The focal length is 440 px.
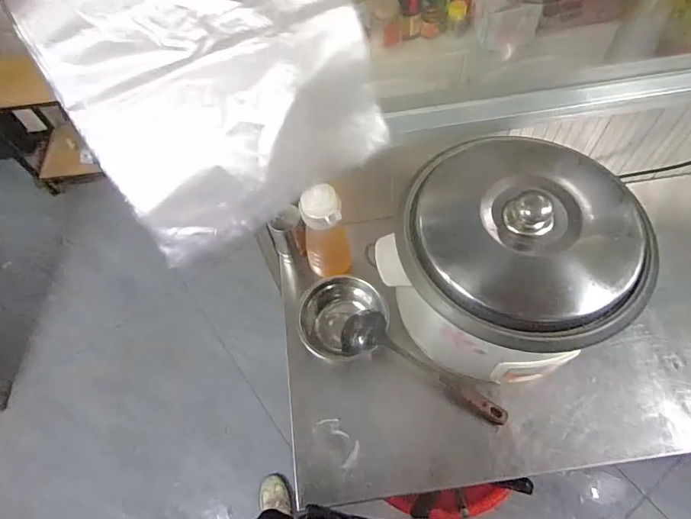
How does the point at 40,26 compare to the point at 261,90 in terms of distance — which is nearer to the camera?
the point at 40,26

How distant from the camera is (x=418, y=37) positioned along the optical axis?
64.34 inches

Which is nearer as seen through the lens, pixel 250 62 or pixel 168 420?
pixel 250 62

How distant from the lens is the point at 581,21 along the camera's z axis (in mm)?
1645

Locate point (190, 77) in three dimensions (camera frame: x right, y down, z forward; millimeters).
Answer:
(-73, -85, 208)

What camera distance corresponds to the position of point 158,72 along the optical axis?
0.202 m

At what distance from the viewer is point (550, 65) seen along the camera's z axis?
1.624 m

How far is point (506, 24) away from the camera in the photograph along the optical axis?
1.565 m

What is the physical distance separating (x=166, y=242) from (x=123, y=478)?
62.79 inches

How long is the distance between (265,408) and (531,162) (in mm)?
1243

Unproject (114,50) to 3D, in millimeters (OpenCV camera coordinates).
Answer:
(-99, -89, 190)

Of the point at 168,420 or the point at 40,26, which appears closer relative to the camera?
the point at 40,26

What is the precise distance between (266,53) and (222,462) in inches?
61.16

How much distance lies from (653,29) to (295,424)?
5.930 ft

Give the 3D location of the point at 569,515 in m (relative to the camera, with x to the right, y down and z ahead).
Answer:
(0.363, 0.415, 0.718)

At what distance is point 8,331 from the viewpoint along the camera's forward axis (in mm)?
1617

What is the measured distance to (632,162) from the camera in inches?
33.47

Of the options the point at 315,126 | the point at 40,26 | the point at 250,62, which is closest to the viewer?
the point at 40,26

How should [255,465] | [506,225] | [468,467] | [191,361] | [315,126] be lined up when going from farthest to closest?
[191,361] → [255,465] → [468,467] → [506,225] → [315,126]

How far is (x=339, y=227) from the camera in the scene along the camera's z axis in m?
0.803

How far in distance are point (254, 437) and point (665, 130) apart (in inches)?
56.62

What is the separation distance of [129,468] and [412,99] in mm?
1695

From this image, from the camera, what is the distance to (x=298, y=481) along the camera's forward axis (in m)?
0.687
